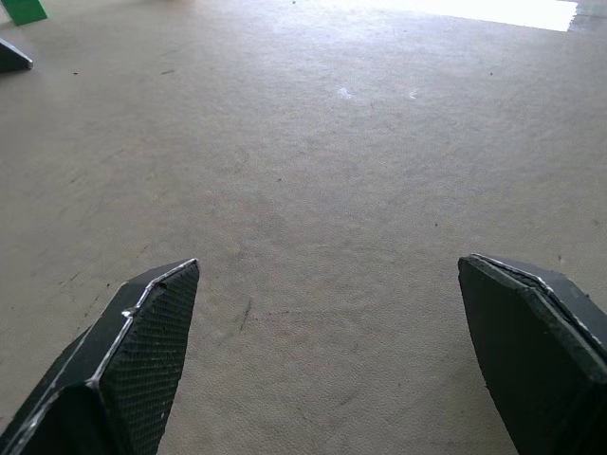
How far back from the lens is the spot at [186, 163]? (Unit: m) Roughly is fine. Number only. 0.17
How far back from the lens is the spot at [383, 357]? (Unit: m) Roughly is fine. Number only. 0.10
How far back from the lens is the spot at [294, 118]? (Unit: m) Roughly is fine. Number only. 0.19
